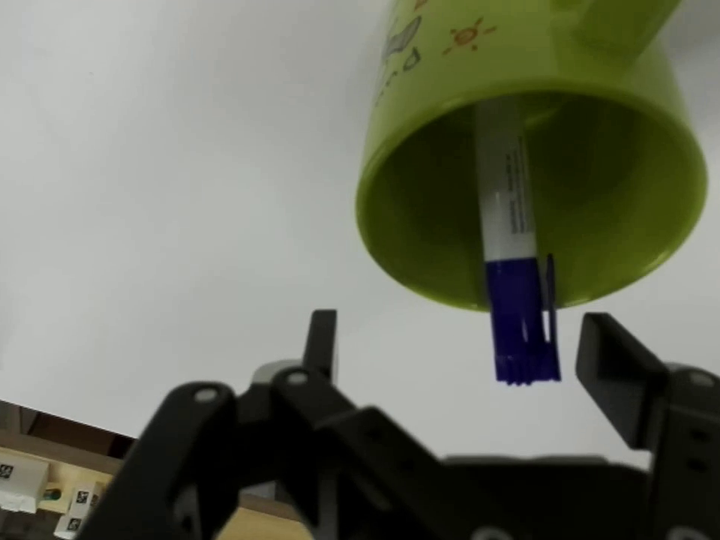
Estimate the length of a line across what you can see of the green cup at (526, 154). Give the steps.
Physical size ≈ 8.1 cm
Edges: (364, 154), (702, 154)
Size in the image = 702 − 364 = 338 px
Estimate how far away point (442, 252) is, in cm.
19.2
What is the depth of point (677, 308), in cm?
32.8
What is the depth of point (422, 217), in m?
0.194
